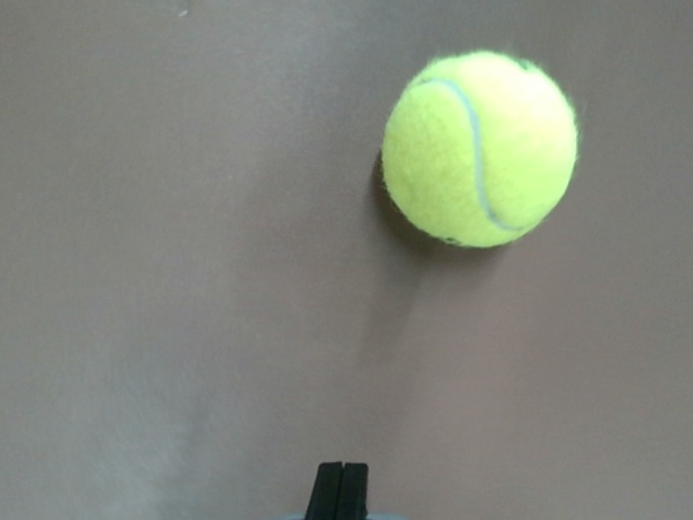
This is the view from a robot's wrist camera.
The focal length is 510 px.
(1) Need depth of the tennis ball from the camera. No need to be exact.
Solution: around 6 inches
